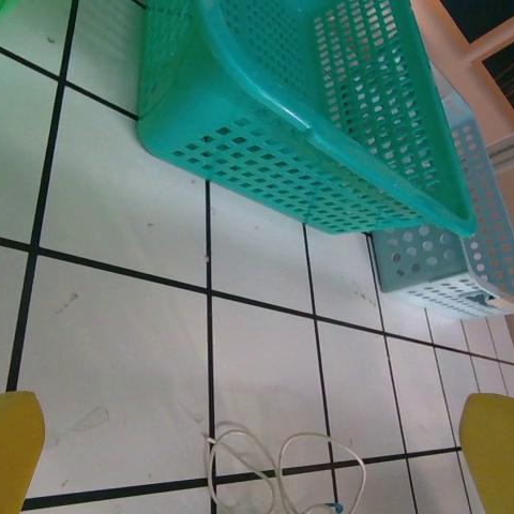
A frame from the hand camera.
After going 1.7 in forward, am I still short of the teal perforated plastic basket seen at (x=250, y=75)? Yes
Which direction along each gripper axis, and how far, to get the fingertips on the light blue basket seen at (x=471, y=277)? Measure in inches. 7.1 in to the right, 3.6 in down, 8.9 in forward
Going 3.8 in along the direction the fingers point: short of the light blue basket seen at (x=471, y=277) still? Yes
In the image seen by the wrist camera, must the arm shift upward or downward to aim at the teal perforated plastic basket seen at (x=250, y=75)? Up
